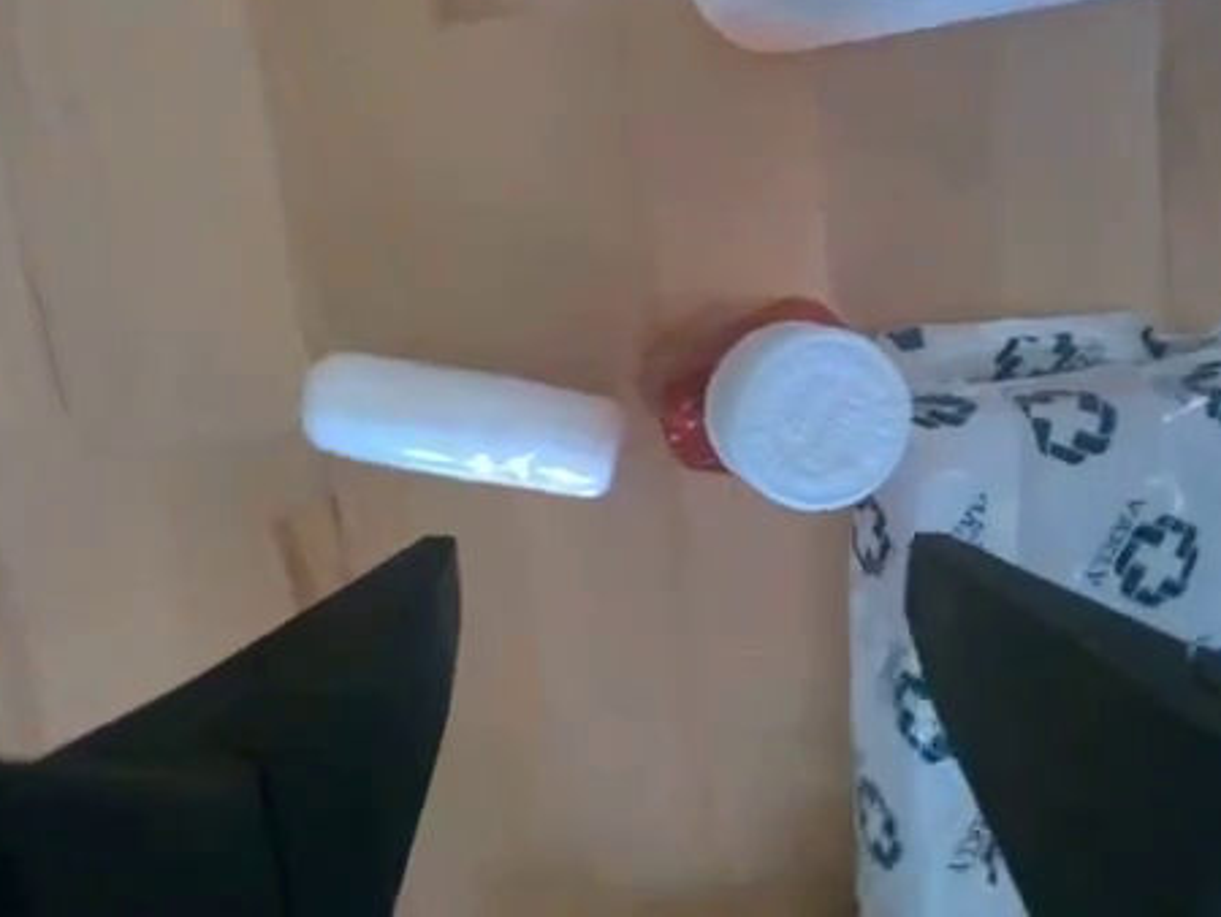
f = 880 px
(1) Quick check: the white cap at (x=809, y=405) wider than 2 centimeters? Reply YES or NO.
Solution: YES
